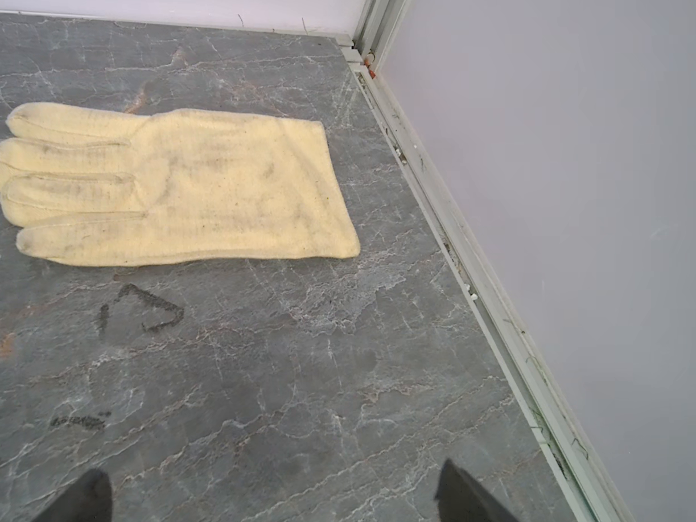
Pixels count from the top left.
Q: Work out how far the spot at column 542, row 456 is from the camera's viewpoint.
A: 0.268 metres
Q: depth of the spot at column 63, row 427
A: 0.169 metres
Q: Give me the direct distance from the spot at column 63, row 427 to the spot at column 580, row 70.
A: 0.392 metres
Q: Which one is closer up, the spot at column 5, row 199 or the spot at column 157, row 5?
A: The spot at column 5, row 199
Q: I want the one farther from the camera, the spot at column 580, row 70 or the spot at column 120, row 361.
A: The spot at column 580, row 70
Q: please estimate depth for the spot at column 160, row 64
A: 0.331 metres
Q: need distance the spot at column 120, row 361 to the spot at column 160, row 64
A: 0.265 metres
